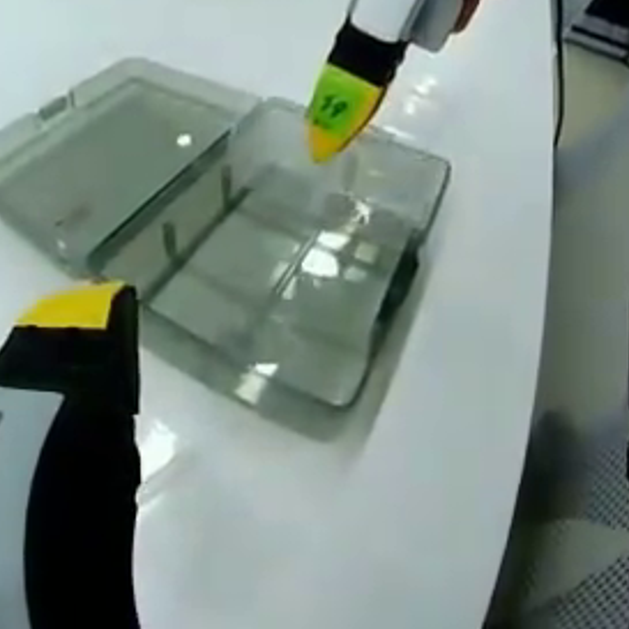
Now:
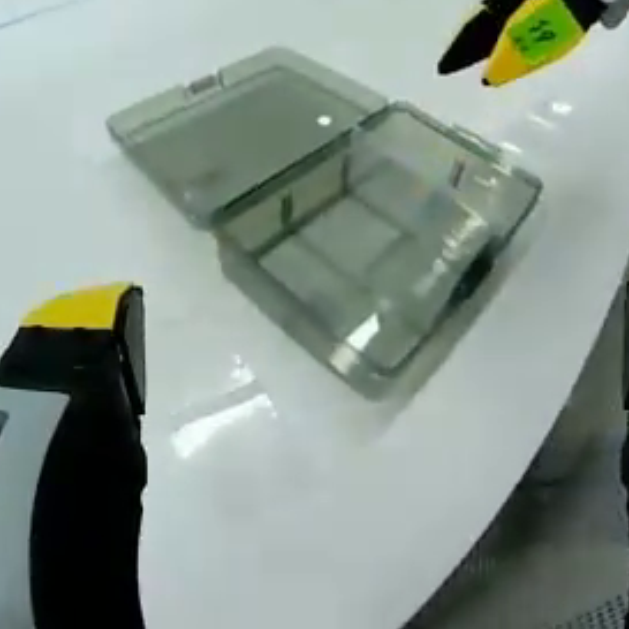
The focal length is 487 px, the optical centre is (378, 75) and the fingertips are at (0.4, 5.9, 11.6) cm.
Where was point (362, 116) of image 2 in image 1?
[234, 120]
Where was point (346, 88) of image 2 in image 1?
[211, 92]
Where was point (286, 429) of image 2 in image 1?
[237, 492]
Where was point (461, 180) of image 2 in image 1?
[357, 176]
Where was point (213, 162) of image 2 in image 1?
[79, 196]
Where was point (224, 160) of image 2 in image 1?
[91, 192]
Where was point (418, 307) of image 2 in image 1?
[343, 323]
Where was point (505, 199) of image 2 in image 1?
[412, 188]
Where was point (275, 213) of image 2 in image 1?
[158, 244]
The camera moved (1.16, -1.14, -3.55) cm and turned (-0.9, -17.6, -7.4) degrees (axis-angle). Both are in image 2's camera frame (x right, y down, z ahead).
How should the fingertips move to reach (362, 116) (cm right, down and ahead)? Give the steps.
Match in image 1: (234, 120)
Lens distortion: too large to triangulate
Depth ≈ 34.6 cm
Right of the camera = (x − centre x) × depth / focal length = (362 − 378) × 34.6 / 487 = -1.1 cm
Down from the camera = (y − centre y) × depth / focal length = (116 − 75) × 34.6 / 487 = 2.9 cm
From the fingertips = (right, down, depth) − fingertips = (-1.1, 2.9, 34.6) − (0.4, 5.9, 11.6) = (-1.5, -3.0, 23.0) cm
Would closing now pinch that exact spot? no
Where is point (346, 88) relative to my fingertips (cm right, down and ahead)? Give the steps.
Match in image 1: (211, 92)
Lens distortion: too large to triangulate
Depth ≈ 36.0 cm
Right of the camera = (x − centre x) × depth / focal length = (346 − 378) × 36.0 / 487 = -2.4 cm
Down from the camera = (y − centre y) × depth / focal length = (88 − 75) × 36.0 / 487 = 1.0 cm
From the fingertips = (right, down, depth) − fingertips = (-2.4, 1.0, 36.0) − (0.4, 5.9, 11.6) = (-2.8, -4.9, 24.4) cm
Would closing now pinch that exact spot? no
